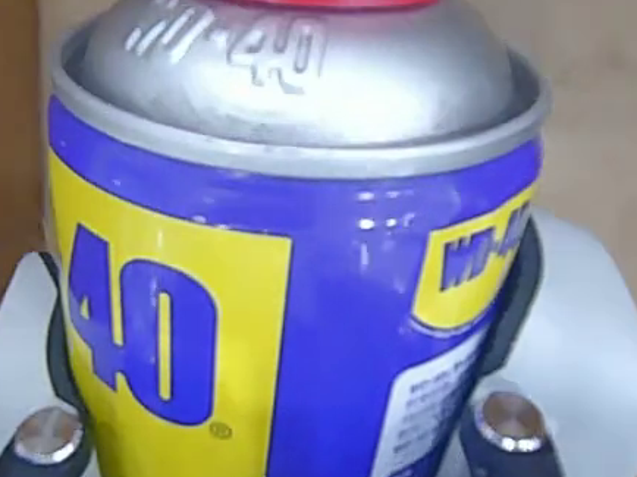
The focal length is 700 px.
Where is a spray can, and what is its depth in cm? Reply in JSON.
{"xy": [295, 150], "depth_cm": 7.0}
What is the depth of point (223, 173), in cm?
7.2
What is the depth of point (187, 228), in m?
0.075
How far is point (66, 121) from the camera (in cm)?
8.1
